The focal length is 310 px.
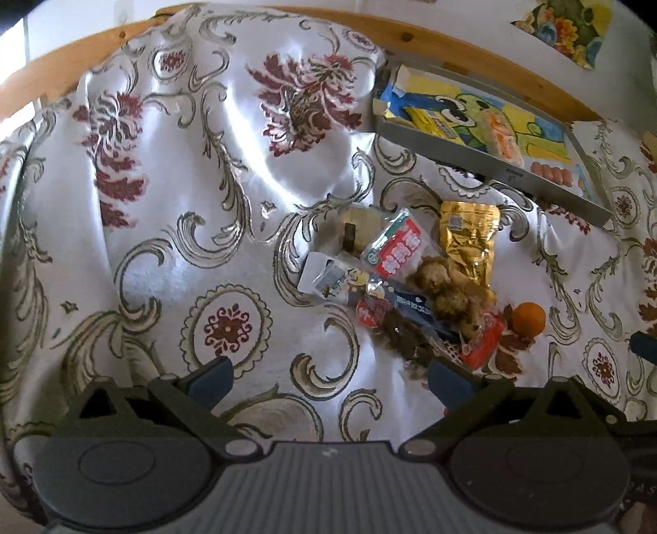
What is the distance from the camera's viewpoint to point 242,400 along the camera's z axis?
0.557 feet

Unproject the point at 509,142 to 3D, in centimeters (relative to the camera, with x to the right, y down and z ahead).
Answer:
(22.6, -18.1, 30.7)

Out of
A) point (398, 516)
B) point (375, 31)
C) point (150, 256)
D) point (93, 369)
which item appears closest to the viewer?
point (398, 516)

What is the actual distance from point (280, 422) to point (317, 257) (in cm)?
13.2

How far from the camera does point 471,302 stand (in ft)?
0.809

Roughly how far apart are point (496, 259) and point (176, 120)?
358mm

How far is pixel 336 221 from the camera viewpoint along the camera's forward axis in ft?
0.875

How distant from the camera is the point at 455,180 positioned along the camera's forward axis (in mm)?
256

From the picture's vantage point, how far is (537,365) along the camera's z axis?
0.743ft

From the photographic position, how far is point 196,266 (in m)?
0.220

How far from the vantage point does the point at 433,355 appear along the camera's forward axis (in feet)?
0.729

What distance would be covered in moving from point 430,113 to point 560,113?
1.188ft

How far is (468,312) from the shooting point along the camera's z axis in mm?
242

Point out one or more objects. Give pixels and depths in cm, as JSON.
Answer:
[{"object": "wooden rail", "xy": [410, 41], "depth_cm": 39.2}, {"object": "gold foil pouch", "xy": [470, 238], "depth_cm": 26.0}, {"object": "grey tray", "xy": [485, 164], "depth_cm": 29.6}, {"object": "orange", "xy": [528, 319], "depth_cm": 24.5}, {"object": "floral cloth", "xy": [184, 173], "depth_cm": 23.9}, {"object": "red-and-white packet", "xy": [396, 242], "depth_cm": 25.2}]

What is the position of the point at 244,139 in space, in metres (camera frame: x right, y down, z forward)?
(-0.079, -0.133, 0.248)

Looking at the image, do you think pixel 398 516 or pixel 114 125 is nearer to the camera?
pixel 398 516

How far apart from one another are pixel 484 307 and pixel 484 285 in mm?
27
